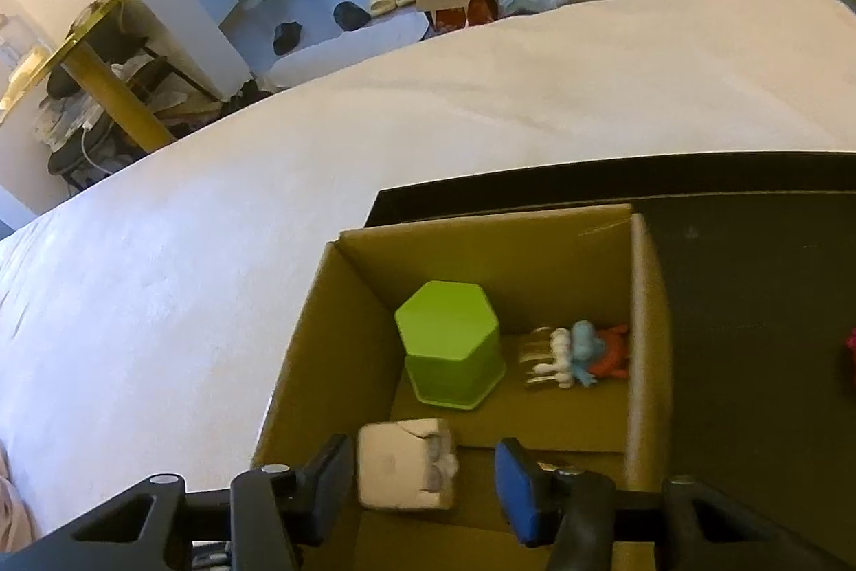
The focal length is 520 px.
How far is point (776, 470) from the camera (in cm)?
20.7
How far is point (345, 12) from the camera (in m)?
1.732
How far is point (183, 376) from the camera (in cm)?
42.4
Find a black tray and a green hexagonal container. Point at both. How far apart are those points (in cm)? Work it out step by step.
Black tray: pixel (786, 284), depth ≈ 24.8 cm
Green hexagonal container: pixel (453, 345), depth ≈ 24.9 cm
Gap across the image ≈ 20.3 cm
Depth gap = 24.9 − 24.8 = 0.1 cm
Straight-line distance = √(gap across the image² + depth gap²) = √(20.3² + 0.1²) = 20.3 cm
